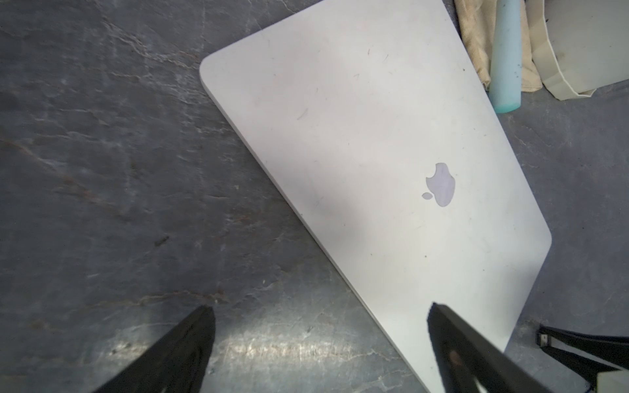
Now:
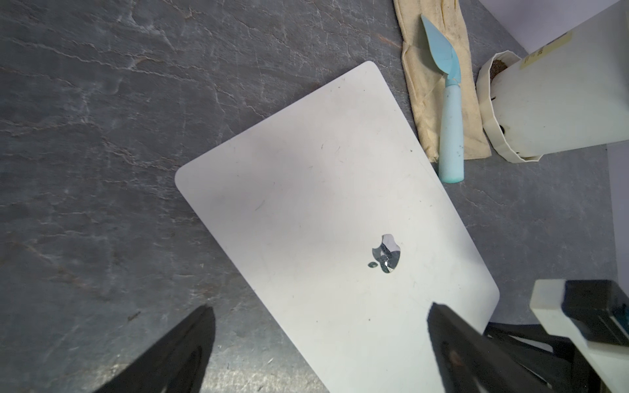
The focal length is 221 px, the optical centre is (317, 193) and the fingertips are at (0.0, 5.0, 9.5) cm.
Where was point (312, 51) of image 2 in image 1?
out of view
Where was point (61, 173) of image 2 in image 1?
[54, 57]
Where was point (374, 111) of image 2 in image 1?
[424, 18]
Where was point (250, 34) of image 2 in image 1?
out of view
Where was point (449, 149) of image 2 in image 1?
[505, 70]
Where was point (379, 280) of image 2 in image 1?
[434, 214]
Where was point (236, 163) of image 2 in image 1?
[272, 59]
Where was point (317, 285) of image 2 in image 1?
[369, 214]
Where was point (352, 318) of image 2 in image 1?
[408, 253]
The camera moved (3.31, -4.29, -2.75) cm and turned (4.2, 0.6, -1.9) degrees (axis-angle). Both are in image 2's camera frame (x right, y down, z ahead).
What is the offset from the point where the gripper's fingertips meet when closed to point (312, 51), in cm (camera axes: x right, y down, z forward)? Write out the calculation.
In image 1: out of view, so can't triangulate
Depth ≈ 21.4 cm
Right of the camera ≈ -0.5 cm
Down from the camera ≈ -12.9 cm
From the fingertips = (right, down, depth) − fingertips = (-0.5, -12.9, 21.4) − (0.0, 5.0, 9.5) = (-0.5, -17.9, 11.9) cm
Is that point where the fingertips would close? no
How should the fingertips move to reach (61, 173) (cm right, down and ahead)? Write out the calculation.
In image 1: (54, 57)
Lens distortion: small
Without the rotation = (54, 57) rotated by (-4.2, -0.6, 1.9) degrees = (64, 69)
Parallax in y = 69 − 173 = -104 px
Pixels from centre = 69 − 193 = -124 px
Depth = (focal length × move down − pixels from centre × move ahead) / parallax = (221 × (-4.29) − (-124) × (-2.75)) / (-104) = (-948.09 − 341) / (-104) = -1289.09 / (-104) = 12.4 cm
Right of the camera = (x − centre x) × depth / focal length = (61 − 317) × 12.4 / 221 = -14.4 cm
Down from the camera = (y − centre y) × depth / focal length = (173 − 193) × 12.4 / 221 = -1.1 cm
From the fingertips = (right, down, depth) − fingertips = (-14.4, -1.1, 12.4) − (0.0, 5.0, 9.5) = (-14.4, -6.1, 2.9) cm
Is that point where the fingertips would close? no
